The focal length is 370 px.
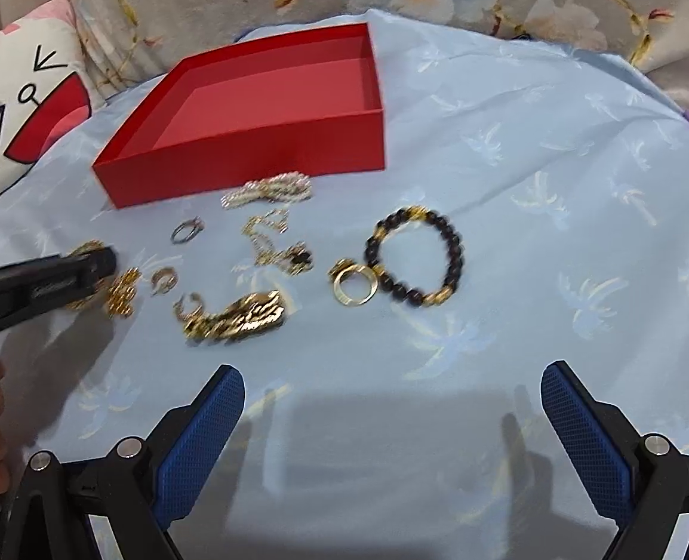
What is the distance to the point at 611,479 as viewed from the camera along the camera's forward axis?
0.056 meters

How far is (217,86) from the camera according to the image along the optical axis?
411mm

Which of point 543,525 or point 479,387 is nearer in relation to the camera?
point 543,525

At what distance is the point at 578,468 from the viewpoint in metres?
0.073

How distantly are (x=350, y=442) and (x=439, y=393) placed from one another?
4.1 centimetres

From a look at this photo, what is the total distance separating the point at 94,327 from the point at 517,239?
26.1cm

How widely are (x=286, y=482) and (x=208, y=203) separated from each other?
20.7 cm

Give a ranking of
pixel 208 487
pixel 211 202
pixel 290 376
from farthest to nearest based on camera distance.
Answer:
pixel 211 202
pixel 290 376
pixel 208 487

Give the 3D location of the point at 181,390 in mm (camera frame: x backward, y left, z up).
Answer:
(-158, 78, -52)

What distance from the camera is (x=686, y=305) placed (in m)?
0.144

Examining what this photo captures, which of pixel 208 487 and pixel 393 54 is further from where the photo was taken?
pixel 393 54

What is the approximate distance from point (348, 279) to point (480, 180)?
12.5 cm

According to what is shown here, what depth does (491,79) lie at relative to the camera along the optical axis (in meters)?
0.327

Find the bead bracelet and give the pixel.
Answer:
[421,254]

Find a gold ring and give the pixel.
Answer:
[356, 286]

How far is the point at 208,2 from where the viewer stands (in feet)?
1.389

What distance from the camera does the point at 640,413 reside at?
0.378 ft

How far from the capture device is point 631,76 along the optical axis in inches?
12.74

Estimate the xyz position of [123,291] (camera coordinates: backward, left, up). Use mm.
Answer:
(-207, 143, -8)
